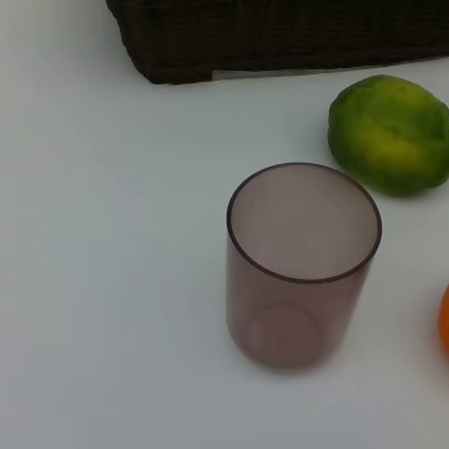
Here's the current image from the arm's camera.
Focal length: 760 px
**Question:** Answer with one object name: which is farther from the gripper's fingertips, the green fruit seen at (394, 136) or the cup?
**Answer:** green fruit

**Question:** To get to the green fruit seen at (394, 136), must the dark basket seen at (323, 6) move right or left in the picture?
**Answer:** right

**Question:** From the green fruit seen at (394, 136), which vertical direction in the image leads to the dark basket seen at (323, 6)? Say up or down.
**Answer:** up

